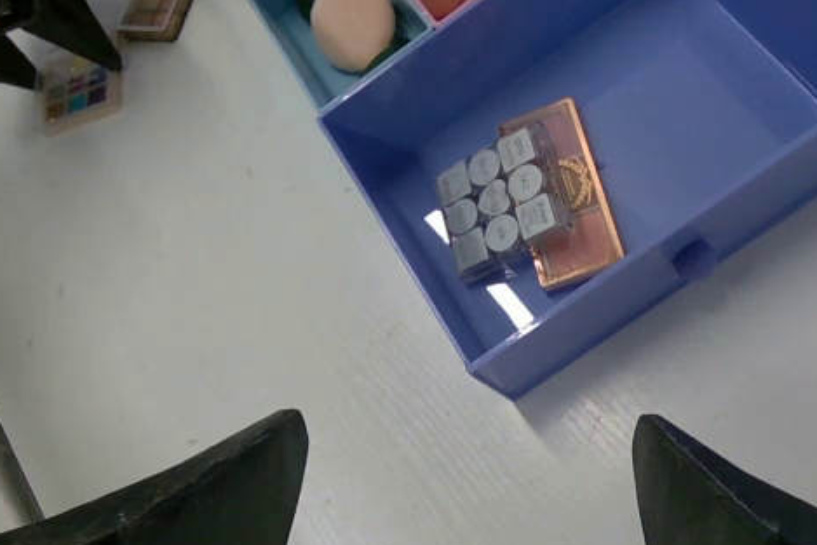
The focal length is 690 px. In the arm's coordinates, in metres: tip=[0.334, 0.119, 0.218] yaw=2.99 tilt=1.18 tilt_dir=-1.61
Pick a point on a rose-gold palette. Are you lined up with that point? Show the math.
Rose-gold palette: pixel (568, 260)
Spot straight below the gripper: (589, 497)
Gap right in the image ≈ -0.004 m
Gap up in the image ≈ 0.121 m
Image right, in the arm's axes = (cos(yaw), sin(yaw)) = (cos(2.99), sin(2.99)) = (-0.989, 0.151)
Image up, in the arm's axes = (-sin(yaw), cos(yaw)) = (-0.151, -0.989)
Move = gap right × image right + gap up × image up = -0.004 × (-0.989, 0.151) + 0.121 × (-0.151, -0.989) = (-0.014, -0.120) m
New position = tip + move = (0.334, 0.119) + (-0.014, -0.120) = (0.320, -0.001) m
Length of the move = √((-0.014)² + (-0.120)²) = 0.121 m
Lined up (within 0.02 m)? 0.121 ≥ 0.02, so no
